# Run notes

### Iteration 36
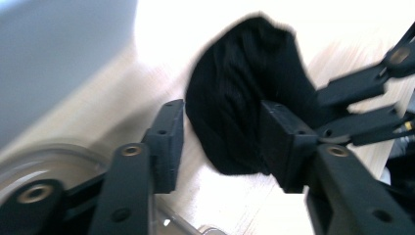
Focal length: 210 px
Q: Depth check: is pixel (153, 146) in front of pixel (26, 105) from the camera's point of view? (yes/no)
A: yes

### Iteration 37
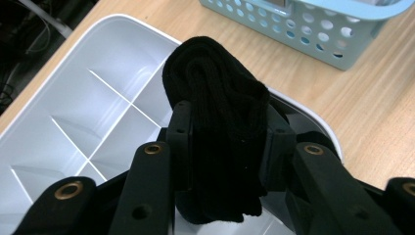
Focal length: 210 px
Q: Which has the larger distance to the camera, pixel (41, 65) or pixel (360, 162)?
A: pixel (41, 65)
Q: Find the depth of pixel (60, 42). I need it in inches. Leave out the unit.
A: 54.3
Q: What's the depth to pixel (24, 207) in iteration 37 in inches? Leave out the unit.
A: 9.5

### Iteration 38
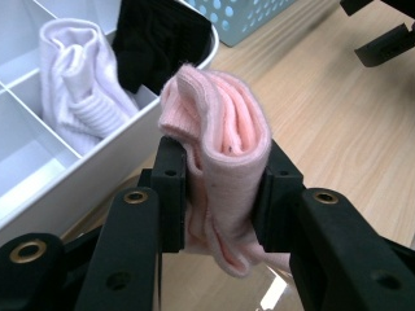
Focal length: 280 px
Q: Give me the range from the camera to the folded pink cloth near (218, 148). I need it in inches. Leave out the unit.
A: 3.2
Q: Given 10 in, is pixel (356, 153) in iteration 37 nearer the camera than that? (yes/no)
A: yes
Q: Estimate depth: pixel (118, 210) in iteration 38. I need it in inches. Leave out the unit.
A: 2.6
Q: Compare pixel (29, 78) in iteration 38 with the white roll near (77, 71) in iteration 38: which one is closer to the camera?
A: white roll near (77, 71) in iteration 38
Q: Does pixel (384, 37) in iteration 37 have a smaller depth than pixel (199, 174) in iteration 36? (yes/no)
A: no
